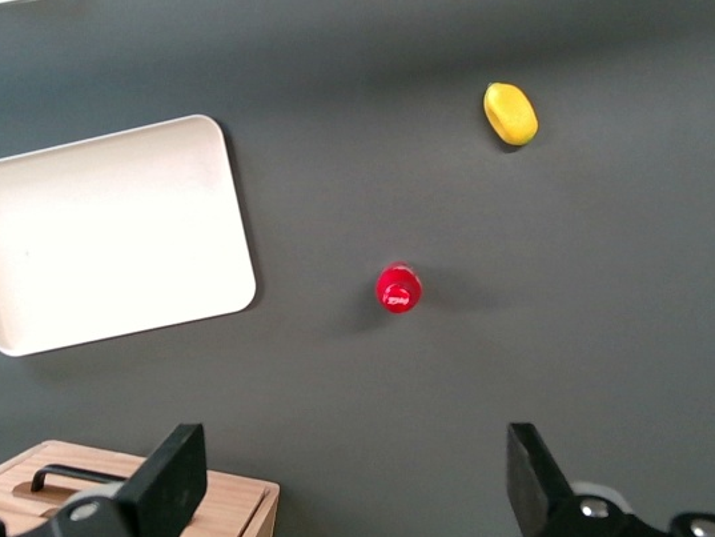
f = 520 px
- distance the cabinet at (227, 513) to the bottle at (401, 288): 35.7 centimeters
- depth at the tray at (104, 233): 71.0 centimeters
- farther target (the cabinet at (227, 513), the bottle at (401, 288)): the cabinet
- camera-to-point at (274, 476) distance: 71.9 centimeters
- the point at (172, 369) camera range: 71.7 centimeters
